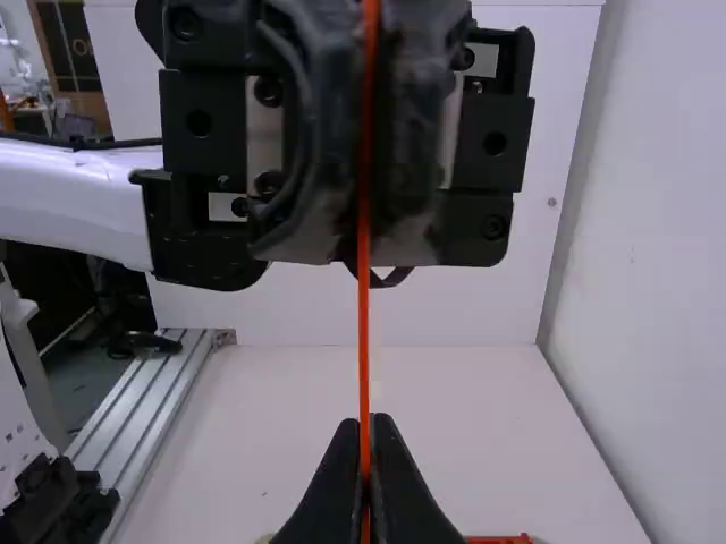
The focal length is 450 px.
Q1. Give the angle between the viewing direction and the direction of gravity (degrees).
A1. 63

